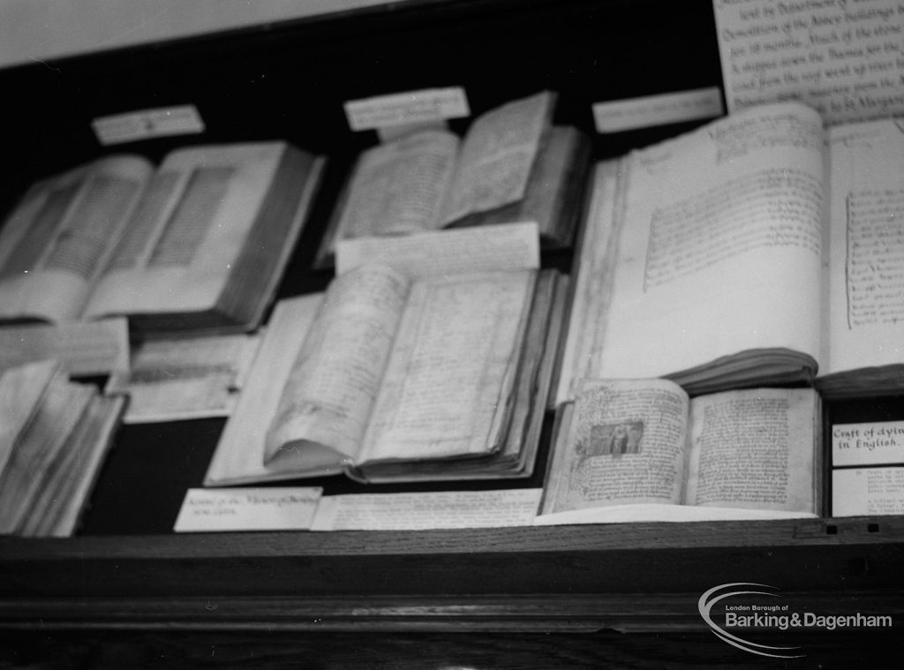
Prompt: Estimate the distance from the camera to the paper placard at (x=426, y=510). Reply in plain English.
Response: The paper placard at (x=426, y=510) sits 1.57 meters from the camera.

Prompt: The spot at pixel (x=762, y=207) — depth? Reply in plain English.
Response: The spot at pixel (x=762, y=207) is at a depth of 1.62 meters.

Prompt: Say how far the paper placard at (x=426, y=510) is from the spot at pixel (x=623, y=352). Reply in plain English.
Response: The straight-line distance between the paper placard at (x=426, y=510) and the spot at pixel (x=623, y=352) is 0.25 meters.

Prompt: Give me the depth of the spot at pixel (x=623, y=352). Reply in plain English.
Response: Along the camera's viewing axis, the spot at pixel (x=623, y=352) is 1.62 meters out.

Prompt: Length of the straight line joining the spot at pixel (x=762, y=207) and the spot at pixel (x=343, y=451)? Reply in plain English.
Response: The direct distance between the spot at pixel (x=762, y=207) and the spot at pixel (x=343, y=451) works out to 0.48 meters.

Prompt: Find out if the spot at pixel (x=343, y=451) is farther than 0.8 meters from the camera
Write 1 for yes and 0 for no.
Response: 1

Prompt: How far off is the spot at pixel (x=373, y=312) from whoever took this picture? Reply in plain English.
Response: The spot at pixel (x=373, y=312) lies at roughly 1.72 meters from the camera.

